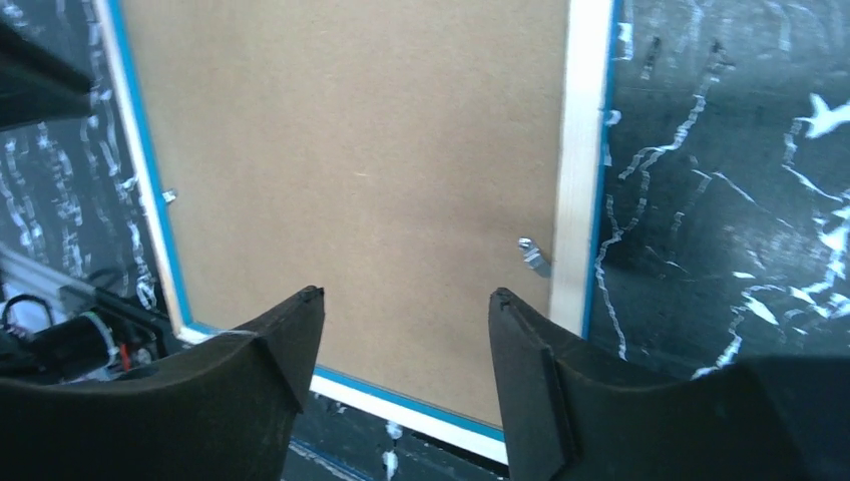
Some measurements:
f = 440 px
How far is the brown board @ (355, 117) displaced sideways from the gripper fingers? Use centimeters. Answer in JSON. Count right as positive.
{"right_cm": -2.8}
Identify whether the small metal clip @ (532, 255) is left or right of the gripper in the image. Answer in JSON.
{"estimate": "right"}
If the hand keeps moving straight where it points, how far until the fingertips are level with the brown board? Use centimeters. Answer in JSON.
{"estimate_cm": 11.9}
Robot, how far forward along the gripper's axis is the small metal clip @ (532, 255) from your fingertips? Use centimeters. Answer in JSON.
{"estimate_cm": 4.7}
